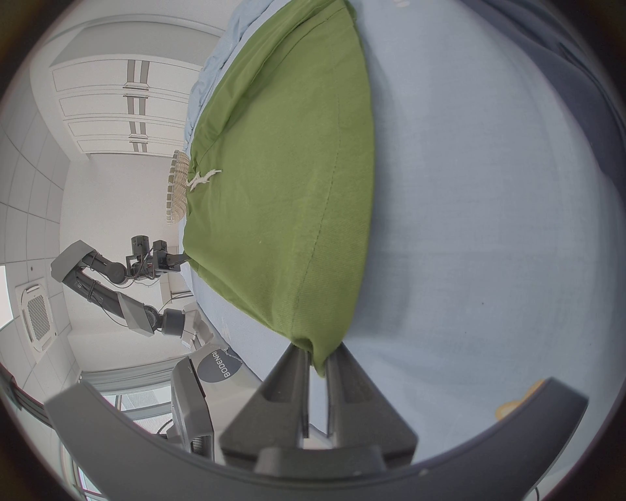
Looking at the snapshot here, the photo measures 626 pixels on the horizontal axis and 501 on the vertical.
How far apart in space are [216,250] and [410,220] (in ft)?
0.685

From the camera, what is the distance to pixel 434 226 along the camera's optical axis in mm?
54

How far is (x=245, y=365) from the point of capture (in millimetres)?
207

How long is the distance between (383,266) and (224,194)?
213 mm

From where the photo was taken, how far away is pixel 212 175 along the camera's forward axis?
23.8 centimetres

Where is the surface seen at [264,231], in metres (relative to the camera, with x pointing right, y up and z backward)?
(-0.039, 0.016, -0.136)

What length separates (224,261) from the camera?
0.575 feet

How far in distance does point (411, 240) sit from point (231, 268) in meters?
0.161

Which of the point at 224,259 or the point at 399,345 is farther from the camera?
the point at 224,259

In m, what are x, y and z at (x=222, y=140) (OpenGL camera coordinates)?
(-0.140, 0.173, -0.216)

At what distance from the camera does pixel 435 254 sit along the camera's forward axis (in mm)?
54

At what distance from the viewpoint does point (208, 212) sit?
0.785 feet

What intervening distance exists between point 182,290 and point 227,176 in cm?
376.0

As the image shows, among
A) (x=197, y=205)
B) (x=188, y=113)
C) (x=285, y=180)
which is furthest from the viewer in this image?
(x=188, y=113)

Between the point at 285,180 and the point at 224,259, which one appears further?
the point at 224,259

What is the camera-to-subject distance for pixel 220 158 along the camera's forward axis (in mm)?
219

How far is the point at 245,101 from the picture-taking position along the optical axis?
6.15 inches

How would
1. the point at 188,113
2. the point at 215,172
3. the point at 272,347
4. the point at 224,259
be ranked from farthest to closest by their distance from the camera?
the point at 188,113
the point at 215,172
the point at 224,259
the point at 272,347

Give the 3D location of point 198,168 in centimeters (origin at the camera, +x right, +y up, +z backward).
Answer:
(-23.8, 17.3, -29.0)

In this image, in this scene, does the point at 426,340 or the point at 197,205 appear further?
the point at 197,205

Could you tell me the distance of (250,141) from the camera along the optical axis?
0.152 m

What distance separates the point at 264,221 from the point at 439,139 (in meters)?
0.127

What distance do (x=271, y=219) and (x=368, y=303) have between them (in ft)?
0.308
